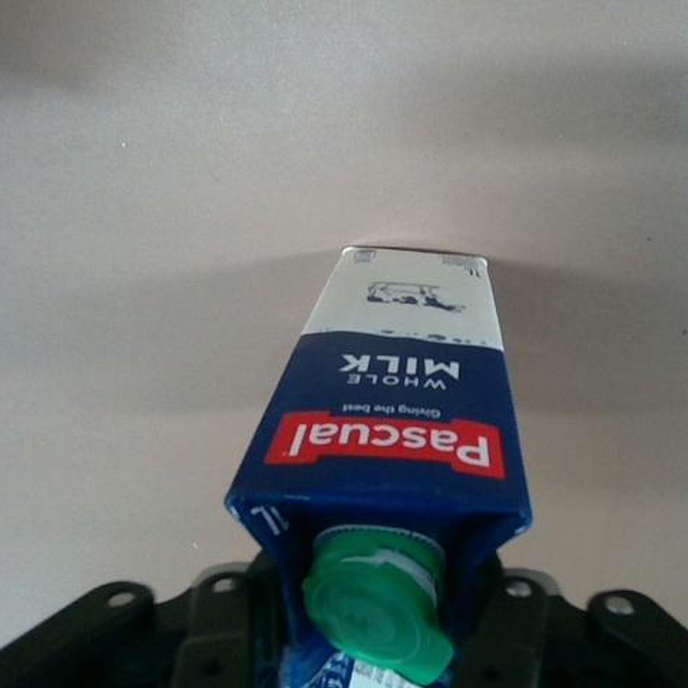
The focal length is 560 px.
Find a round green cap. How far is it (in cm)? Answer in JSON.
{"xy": [379, 601], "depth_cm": 11.5}
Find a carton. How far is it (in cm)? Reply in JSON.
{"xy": [387, 446], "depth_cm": 13.0}
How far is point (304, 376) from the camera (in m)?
0.154
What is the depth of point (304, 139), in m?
0.266
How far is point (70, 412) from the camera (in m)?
0.340
